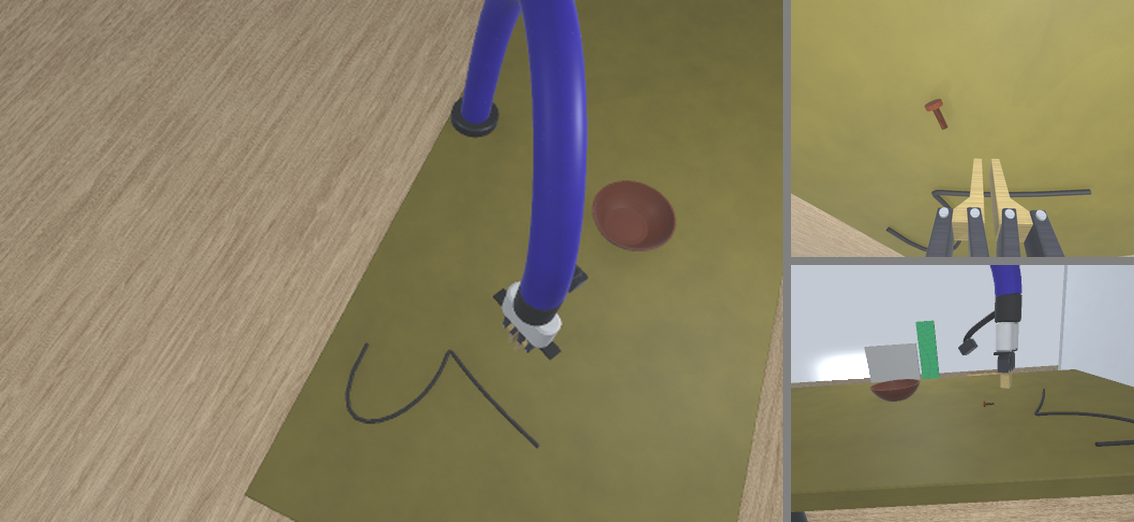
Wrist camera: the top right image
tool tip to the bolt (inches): 2.4
